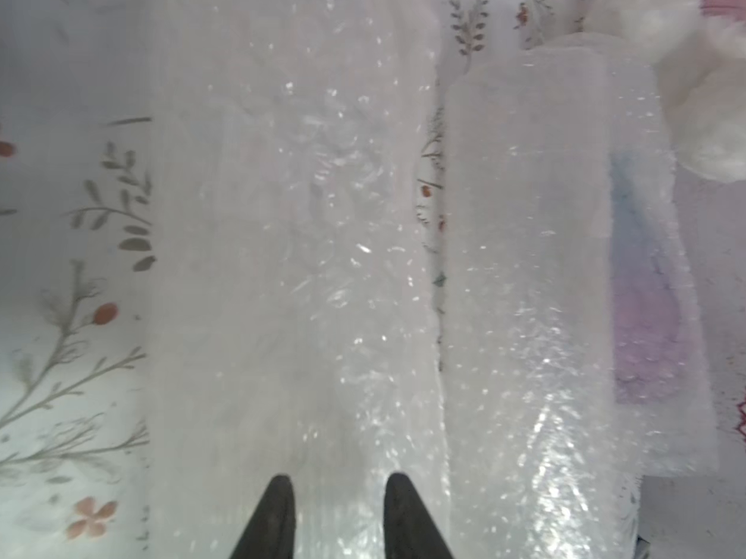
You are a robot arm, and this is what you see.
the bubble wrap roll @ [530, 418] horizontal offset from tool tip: right 8.5 cm
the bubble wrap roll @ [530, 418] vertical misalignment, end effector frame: down 5.3 cm
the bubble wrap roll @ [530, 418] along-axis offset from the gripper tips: 7.3 cm
